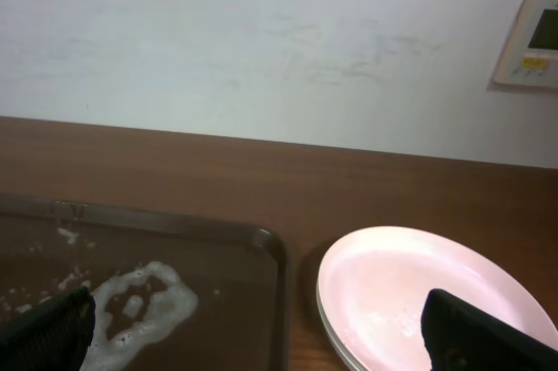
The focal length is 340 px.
| left/right shift for the glossy plate near (x=388, y=263) (cm; count right as positive) | 13.5 |
| the tray near (x=13, y=248) left-right relation to gripper | left |
| the glossy plate near (x=388, y=263) approach-axis distance ahead of gripper (cm) | 21.5 |
